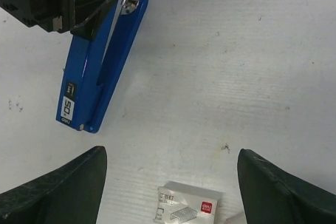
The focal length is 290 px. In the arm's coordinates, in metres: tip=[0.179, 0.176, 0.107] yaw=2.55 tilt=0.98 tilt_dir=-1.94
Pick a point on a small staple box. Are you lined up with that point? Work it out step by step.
Small staple box: pixel (188, 208)
Going straight down, the gripper lands at: (213, 148)
Offset right in the picture ≈ -0.017 m
Offset up in the picture ≈ -0.050 m
Picture right, in the arm's axes = (cos(yaw), sin(yaw)) = (cos(2.55), sin(2.55)) = (-0.830, 0.558)
Picture up, in the arm's axes = (-sin(yaw), cos(yaw)) = (-0.558, -0.830)
Move = offset right · picture right + offset up · picture up = -0.017 · (-0.830, 0.558) + (-0.050) · (-0.558, -0.830) = (0.042, 0.032) m
Target = tip + move = (0.179, 0.176) + (0.042, 0.032) = (0.221, 0.208) m
Distance to move = √(0.042² + 0.032²) = 0.053 m
Lined up (within 0.02 m)? 0.053 ≥ 0.02, so no
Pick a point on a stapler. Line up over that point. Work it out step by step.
Stapler: pixel (94, 77)
Going straight down, the gripper lands at: (213, 148)
Offset right in the picture ≈ -0.102 m
Offset up in the picture ≈ 0.062 m
Picture right, in the arm's axes = (cos(yaw), sin(yaw)) = (cos(2.55), sin(2.55)) = (-0.830, 0.558)
Picture up, in the arm's axes = (-sin(yaw), cos(yaw)) = (-0.558, -0.830)
Move = offset right · picture right + offset up · picture up = -0.102 · (-0.830, 0.558) + 0.062 · (-0.558, -0.830) = (0.050, -0.108) m
Target = tip + move = (0.179, 0.176) + (0.050, -0.108) = (0.229, 0.068) m
Distance to move = √(0.050² + (-0.108)²) = 0.119 m
Lined up to begin with (within 0.02 m)? 0.119 ≥ 0.02, so no
